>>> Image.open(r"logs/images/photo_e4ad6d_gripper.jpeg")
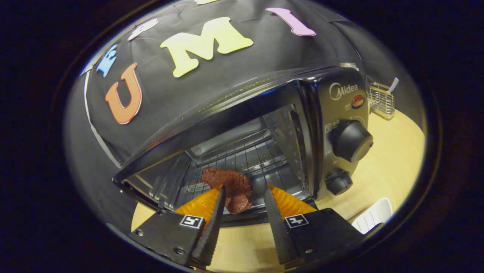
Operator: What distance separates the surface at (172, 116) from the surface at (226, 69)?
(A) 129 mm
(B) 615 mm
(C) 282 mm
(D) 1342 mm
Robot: C
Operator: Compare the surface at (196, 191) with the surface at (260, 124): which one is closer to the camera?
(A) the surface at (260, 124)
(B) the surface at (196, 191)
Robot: B
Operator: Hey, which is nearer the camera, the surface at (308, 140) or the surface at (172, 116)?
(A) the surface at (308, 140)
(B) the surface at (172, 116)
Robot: A
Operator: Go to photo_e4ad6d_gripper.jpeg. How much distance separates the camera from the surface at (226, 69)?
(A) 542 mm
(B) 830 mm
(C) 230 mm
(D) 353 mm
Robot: D
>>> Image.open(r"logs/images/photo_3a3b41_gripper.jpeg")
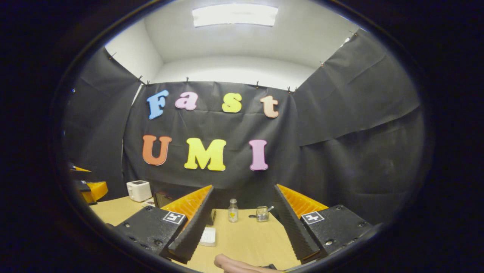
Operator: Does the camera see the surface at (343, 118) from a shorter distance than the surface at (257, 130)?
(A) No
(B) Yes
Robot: B
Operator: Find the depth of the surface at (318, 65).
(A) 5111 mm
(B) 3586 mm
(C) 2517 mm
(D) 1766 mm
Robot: D
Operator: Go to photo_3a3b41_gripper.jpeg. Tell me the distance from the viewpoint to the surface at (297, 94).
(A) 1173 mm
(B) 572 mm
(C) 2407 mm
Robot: A
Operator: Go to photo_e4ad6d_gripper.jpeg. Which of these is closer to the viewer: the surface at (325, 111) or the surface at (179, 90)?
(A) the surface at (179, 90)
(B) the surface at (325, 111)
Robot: B
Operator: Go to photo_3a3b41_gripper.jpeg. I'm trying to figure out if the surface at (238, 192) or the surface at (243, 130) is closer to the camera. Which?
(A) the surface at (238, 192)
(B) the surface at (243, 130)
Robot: A
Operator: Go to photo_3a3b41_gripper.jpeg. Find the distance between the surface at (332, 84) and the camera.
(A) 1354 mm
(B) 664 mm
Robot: B
